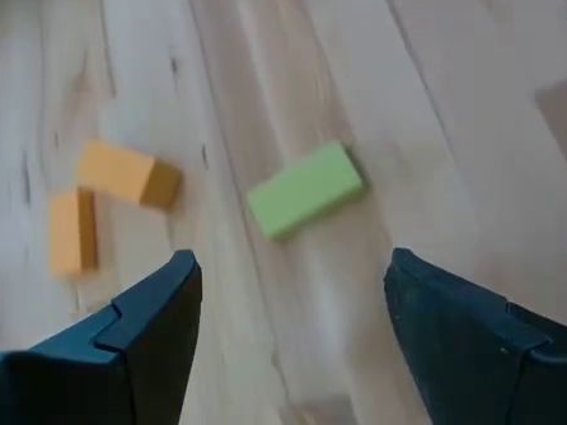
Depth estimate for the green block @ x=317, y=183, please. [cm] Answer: The green block @ x=317, y=183 is at a depth of 22.1 cm.
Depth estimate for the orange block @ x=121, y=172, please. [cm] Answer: The orange block @ x=121, y=172 is at a depth of 25.9 cm.
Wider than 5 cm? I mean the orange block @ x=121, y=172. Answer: no
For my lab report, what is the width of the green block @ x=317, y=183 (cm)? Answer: The green block @ x=317, y=183 is roughly 3.1 cm across.
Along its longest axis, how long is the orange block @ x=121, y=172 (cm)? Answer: The object referred to as the orange block @ x=121, y=172 is roughly 6.8 cm long.
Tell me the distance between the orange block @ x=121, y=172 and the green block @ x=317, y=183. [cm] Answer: The actual distance between the orange block @ x=121, y=172 and the green block @ x=317, y=183 is close to 12.3 cm.
